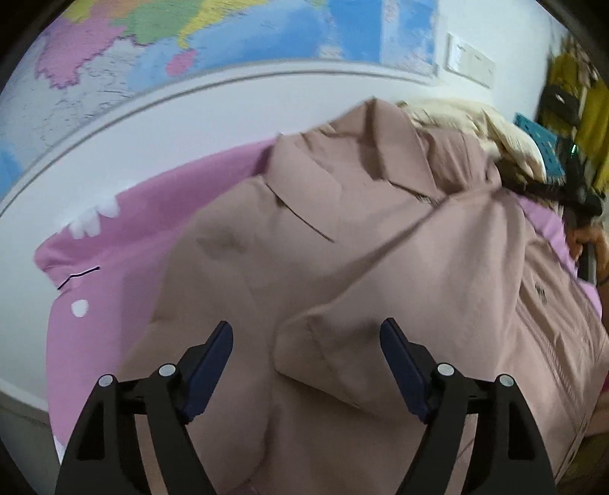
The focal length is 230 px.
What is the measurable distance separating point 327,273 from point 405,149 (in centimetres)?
19.5

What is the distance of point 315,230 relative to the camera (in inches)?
8.40

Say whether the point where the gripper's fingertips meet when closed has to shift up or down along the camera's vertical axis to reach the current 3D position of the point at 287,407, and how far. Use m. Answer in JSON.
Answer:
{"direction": "down", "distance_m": 0.047}

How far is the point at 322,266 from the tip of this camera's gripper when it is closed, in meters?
0.07

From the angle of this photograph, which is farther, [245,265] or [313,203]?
[313,203]

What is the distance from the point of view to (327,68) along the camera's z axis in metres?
0.23

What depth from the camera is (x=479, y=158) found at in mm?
225

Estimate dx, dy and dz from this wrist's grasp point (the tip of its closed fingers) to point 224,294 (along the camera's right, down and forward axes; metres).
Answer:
(-0.061, -0.011, 0.037)

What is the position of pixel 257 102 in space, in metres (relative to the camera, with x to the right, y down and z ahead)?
(-0.060, -0.200, 0.235)

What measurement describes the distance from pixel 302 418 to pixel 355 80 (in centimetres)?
39.0

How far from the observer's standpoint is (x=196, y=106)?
20.4cm

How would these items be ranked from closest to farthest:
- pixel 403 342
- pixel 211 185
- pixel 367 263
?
pixel 403 342 < pixel 367 263 < pixel 211 185

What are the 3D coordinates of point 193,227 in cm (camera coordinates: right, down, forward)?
(-9.9, -3.2, 18.8)

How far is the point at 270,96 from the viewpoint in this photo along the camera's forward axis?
9.28 inches

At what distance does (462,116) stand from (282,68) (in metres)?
0.27

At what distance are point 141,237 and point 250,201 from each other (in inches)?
6.75

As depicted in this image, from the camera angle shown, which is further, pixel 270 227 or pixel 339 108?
pixel 339 108

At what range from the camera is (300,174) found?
0.23m

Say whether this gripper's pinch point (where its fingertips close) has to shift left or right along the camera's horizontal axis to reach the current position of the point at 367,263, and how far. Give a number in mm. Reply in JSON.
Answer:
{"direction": "right", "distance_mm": 53}

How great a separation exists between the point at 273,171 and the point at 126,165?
0.19 m

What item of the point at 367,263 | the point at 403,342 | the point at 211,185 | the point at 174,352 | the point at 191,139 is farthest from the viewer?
the point at 211,185

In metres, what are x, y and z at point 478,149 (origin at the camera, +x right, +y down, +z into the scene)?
(0.233, -0.154, 0.222)

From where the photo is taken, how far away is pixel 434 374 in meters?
0.07

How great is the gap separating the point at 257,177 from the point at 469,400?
0.26 m

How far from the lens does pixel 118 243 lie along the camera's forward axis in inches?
9.54

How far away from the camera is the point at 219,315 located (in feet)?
0.53

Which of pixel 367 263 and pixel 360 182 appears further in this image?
pixel 360 182
